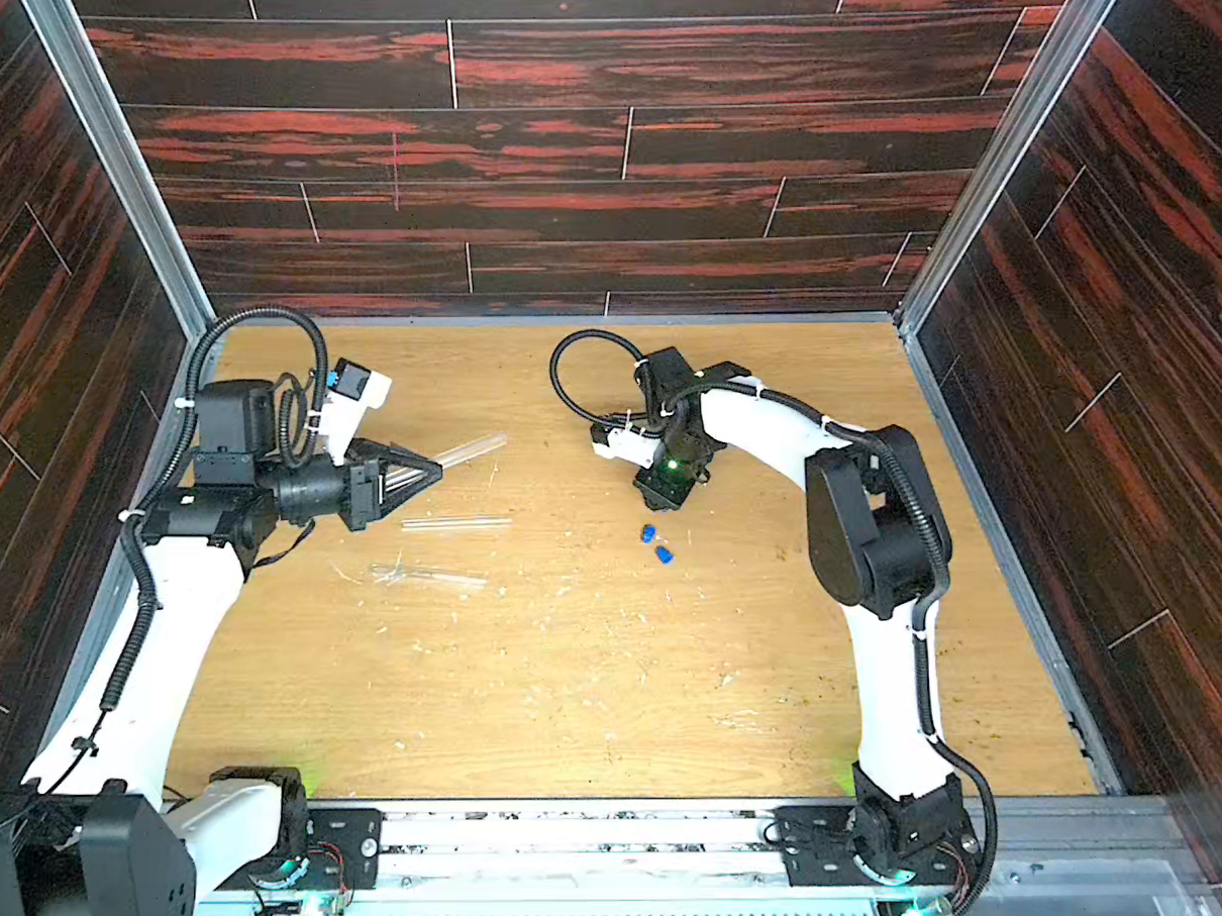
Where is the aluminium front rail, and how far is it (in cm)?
(488, 866), 75.1 cm
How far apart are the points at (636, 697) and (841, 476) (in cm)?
41.1
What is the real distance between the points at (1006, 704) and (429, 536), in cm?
70.6
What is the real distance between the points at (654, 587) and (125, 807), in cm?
66.1
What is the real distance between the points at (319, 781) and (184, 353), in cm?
73.7
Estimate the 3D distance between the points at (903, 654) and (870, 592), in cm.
7.4
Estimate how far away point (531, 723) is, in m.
0.83
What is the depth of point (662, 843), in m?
0.76
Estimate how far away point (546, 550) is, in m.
0.96
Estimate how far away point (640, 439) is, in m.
0.93
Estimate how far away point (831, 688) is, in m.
0.86
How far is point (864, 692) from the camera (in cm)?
64.6
